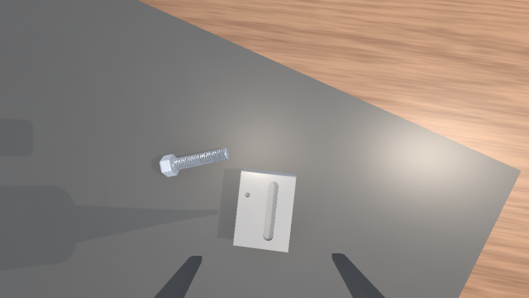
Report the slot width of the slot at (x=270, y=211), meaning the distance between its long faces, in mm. 9
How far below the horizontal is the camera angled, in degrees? 87
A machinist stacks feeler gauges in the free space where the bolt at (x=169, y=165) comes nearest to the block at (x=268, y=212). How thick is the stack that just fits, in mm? 17
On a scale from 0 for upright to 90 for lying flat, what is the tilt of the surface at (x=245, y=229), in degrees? 90
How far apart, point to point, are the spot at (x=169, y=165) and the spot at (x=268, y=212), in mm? 104
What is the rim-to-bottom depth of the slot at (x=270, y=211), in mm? 4
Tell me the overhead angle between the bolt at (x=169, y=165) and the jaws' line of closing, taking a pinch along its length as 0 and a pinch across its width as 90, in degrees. 11
